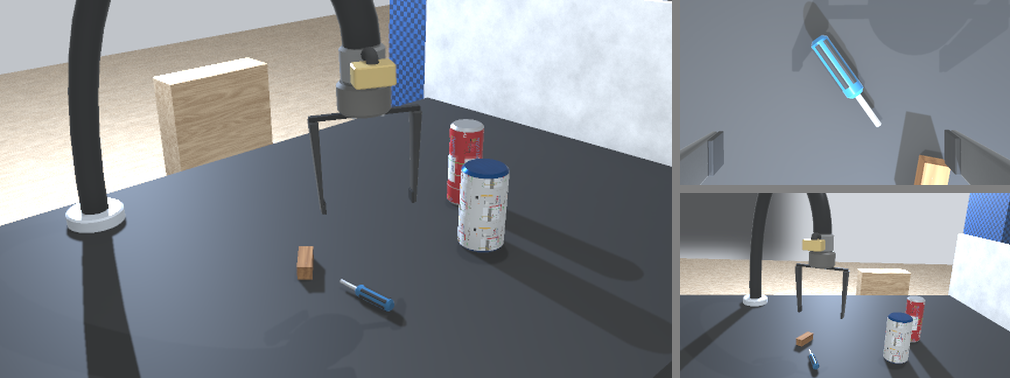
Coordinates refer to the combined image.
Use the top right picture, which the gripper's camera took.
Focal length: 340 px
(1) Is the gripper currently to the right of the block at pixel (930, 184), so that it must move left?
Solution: No.
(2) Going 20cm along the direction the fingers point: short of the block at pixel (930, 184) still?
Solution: No.
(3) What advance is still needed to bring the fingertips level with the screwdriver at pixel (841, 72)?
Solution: Approx. 0.11m.
